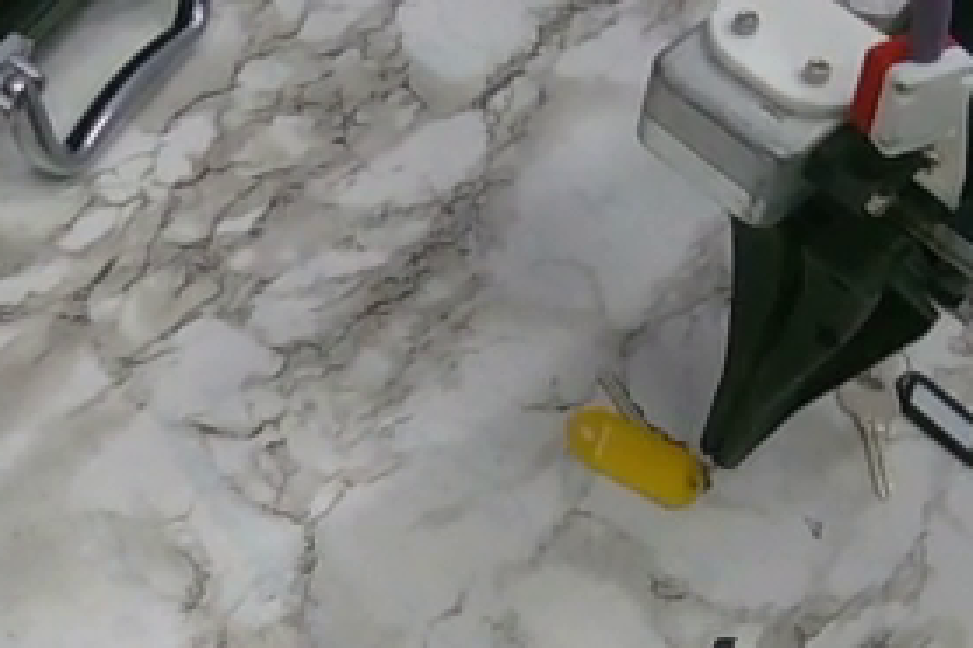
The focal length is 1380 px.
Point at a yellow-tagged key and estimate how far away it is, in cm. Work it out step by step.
Location: (614, 443)
Edge pixels: (569, 420), (704, 488)
Size in pixels = sqrt((704 - 569)**2 + (488 - 420)**2) = 151 px
Real size ~ 5.0 cm
Depth = focal length * real size / size in pixels = 1380 * 5.0 / 151 = 45.7 cm
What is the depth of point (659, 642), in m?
0.43
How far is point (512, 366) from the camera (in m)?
0.45
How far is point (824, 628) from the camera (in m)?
0.45
